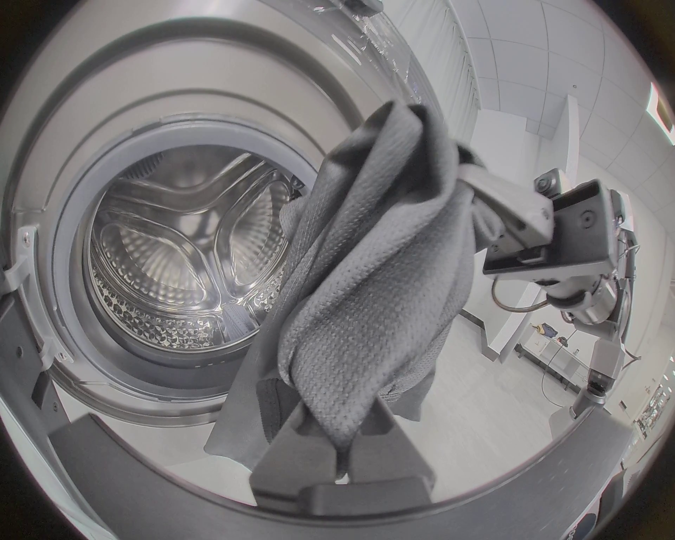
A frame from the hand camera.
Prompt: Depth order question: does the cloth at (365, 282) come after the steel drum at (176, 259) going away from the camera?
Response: Nope.

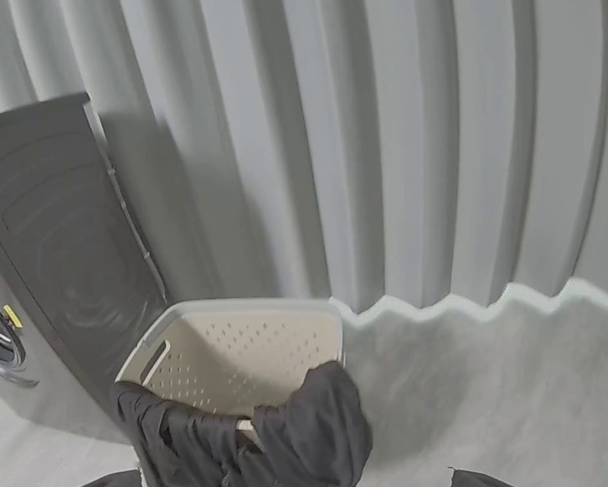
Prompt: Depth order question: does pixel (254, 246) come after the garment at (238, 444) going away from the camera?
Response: Yep.

